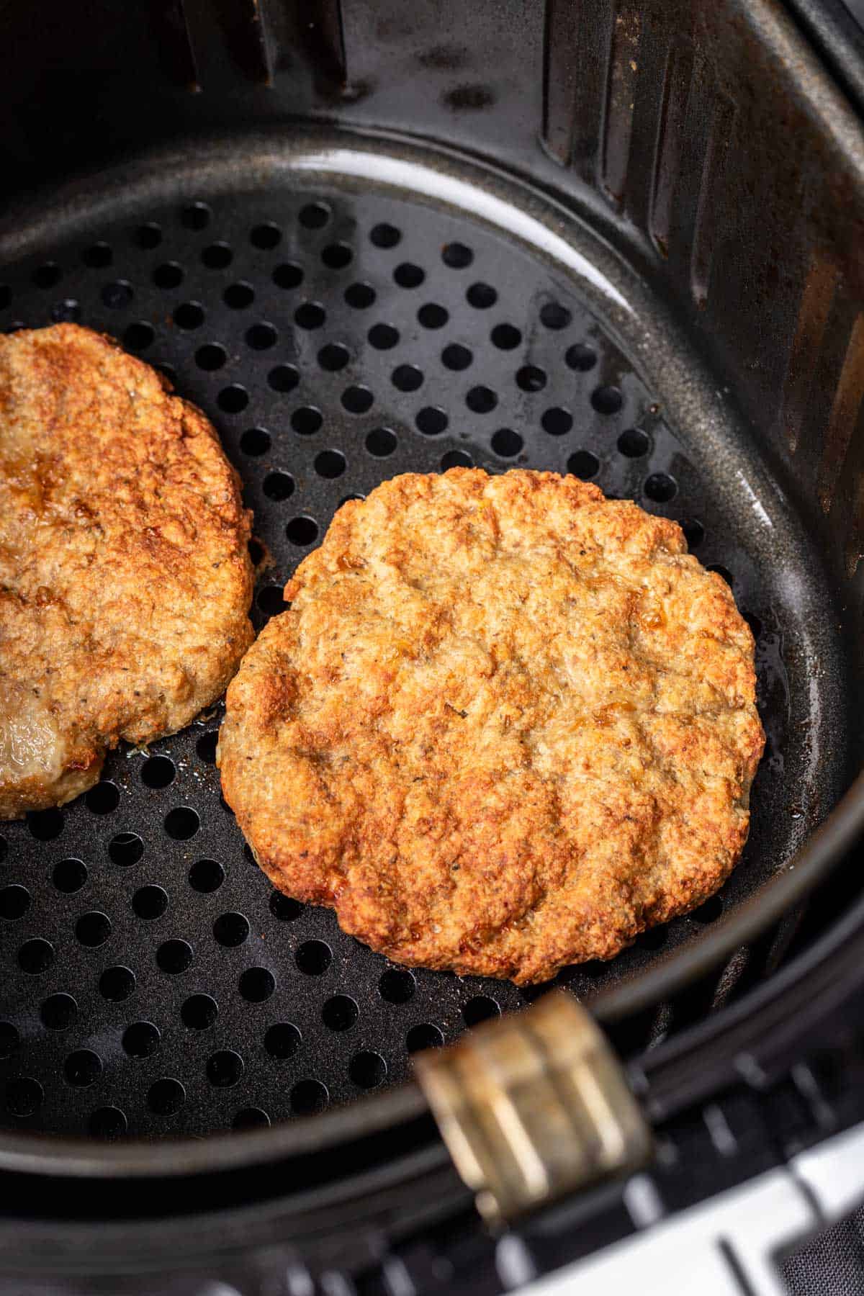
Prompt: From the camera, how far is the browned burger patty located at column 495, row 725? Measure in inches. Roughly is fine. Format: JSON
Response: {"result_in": 14}

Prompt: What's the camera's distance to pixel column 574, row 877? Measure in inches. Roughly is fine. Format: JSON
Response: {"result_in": 13}

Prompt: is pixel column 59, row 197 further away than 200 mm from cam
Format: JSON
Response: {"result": true}

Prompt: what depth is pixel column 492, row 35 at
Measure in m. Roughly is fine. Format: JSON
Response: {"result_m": 0.41}

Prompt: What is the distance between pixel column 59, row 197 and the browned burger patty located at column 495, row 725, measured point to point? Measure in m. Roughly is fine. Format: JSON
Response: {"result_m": 0.17}

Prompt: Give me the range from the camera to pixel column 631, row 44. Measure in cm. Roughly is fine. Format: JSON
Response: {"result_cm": 38}

